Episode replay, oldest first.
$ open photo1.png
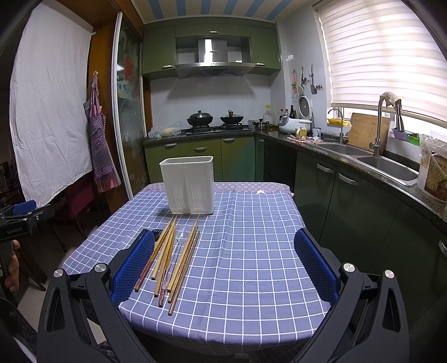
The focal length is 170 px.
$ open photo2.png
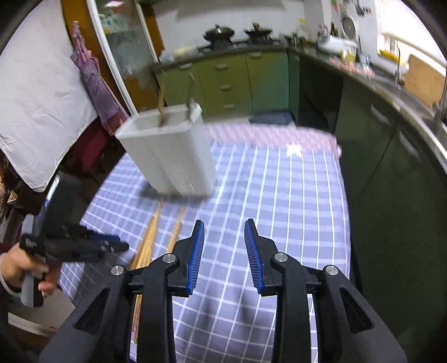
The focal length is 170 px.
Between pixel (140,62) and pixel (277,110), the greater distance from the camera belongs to pixel (277,110).
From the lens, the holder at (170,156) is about 9.9 inches away.
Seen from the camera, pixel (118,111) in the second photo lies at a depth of 41.4 inches.
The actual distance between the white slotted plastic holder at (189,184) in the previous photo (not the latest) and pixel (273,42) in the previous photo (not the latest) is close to 92.7 inches.
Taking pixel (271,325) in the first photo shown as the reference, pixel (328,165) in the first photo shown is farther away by 23.9 inches.
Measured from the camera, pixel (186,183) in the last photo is 11.8 inches away.
